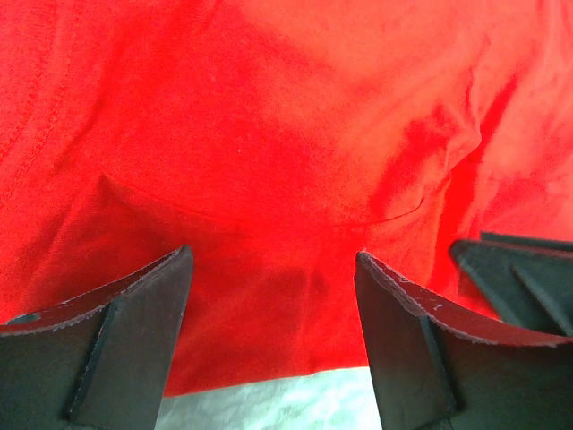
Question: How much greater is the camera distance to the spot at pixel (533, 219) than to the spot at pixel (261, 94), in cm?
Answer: About 13.6 cm.

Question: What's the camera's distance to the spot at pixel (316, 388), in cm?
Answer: About 20.2 cm.

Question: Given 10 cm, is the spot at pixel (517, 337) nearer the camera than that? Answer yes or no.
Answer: Yes.

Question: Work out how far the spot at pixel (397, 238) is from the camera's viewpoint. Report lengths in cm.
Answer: About 20.7 cm.

